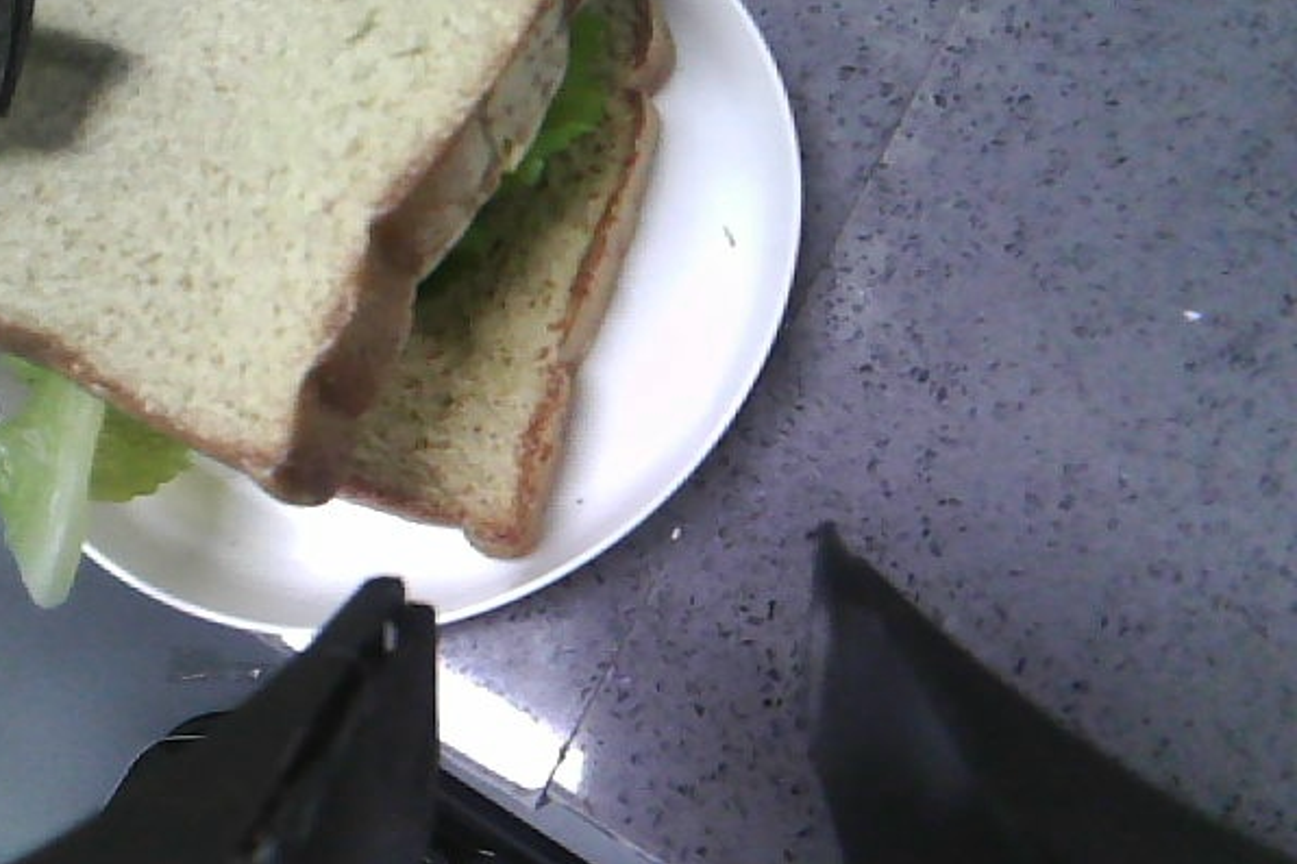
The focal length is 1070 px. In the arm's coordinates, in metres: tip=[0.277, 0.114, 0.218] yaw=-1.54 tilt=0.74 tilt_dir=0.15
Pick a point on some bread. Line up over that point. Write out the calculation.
Bread: at (299, 57)
Going straight down, the gripper lands at: (680, 707)
Offset right in the image ≈ -0.058 m
Offset up in the image ≈ 0.106 m
Image right, in the arm's axes = (cos(yaw), sin(yaw)) = (cos(-1.54), sin(-1.54)) = (0.031, -1.000)
Image up, in the arm's axes = (-sin(yaw), cos(yaw)) = (1.000, 0.031)
Move = offset right * image right + offset up * image up = -0.058 * (0.031, -1.000) + 0.106 * (1.000, 0.031) = (0.104, 0.061) m
New position = tip + move = (0.277, 0.114) + (0.104, 0.061) = (0.381, 0.175) m
Distance to move = sqrt(0.104^2 + 0.061^2) = 0.121 m
Lined up before moving (within 0.02 m)? 0.121 >= 0.02, so no
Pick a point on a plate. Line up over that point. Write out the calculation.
Plate: at (236, 558)
Going straight down, the gripper lands at: (680, 707)
Offset right in the image ≈ -0.093 m
Offset up in the image ≈ 0.032 m
Image right, in the arm's axes = (cos(yaw), sin(yaw)) = (cos(-1.54), sin(-1.54)) = (0.031, -1.000)
Image up, in the arm's axes = (-sin(yaw), cos(yaw)) = (1.000, 0.031)
Move = offset right * image right + offset up * image up = -0.093 * (0.031, -1.000) + 0.032 * (1.000, 0.031) = (0.029, 0.094) m
New position = tip + move = (0.277, 0.114) + (0.029, 0.094) = (0.306, 0.208) m
Distance to move = sqrt(0.029^2 + 0.094^2) = 0.098 m
Lined up before moving (within 0.02 m)? 0.098 >= 0.02, so no
